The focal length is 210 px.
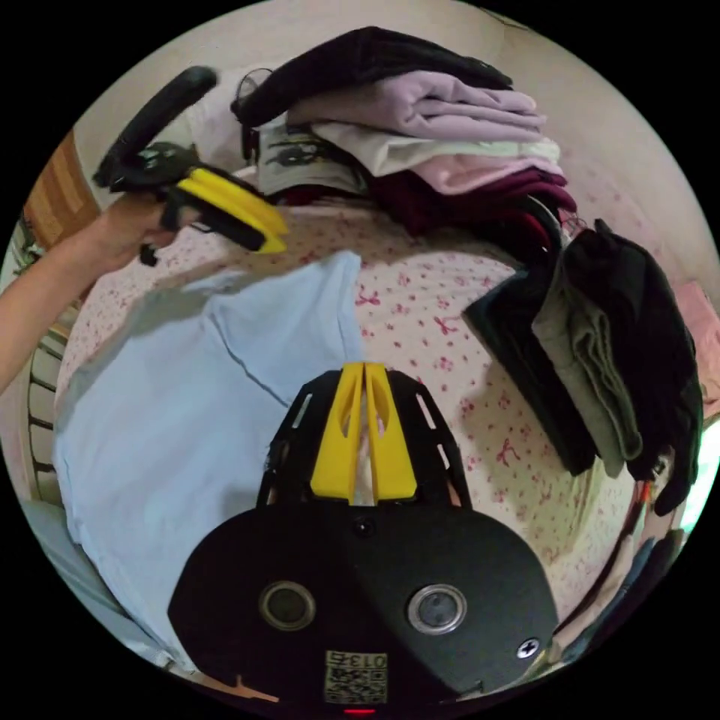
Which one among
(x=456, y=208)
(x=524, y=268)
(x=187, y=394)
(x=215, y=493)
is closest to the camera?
(x=215, y=493)

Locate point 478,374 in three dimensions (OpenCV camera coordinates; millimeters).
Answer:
(126, 8, 207)

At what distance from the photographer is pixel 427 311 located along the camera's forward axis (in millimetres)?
228

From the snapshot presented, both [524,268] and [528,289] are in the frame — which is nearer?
[528,289]

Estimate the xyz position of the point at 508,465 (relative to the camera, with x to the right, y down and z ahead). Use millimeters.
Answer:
(155, 104, 175)

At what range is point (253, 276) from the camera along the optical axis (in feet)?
0.744

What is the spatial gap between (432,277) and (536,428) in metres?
0.229

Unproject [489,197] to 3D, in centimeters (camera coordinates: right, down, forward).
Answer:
(16.8, -22.3, 19.2)

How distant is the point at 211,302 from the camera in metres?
0.210

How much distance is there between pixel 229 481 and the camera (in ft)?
0.488

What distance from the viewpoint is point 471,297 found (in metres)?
0.244

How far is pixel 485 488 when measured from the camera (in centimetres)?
16.6

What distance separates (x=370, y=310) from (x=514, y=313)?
0.158 metres

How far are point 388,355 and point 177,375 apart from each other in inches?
8.98

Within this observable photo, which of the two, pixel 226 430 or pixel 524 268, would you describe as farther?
pixel 524 268

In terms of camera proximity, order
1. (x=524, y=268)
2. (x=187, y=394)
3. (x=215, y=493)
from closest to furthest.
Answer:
1. (x=215, y=493)
2. (x=187, y=394)
3. (x=524, y=268)

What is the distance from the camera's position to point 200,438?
0.158 metres

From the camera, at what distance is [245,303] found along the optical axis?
0.696 feet

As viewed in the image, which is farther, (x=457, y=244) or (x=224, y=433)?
(x=457, y=244)

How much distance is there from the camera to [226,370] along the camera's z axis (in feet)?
0.604

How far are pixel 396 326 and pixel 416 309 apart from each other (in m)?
0.036

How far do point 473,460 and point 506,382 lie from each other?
0.097 meters

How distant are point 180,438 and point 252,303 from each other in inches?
6.43
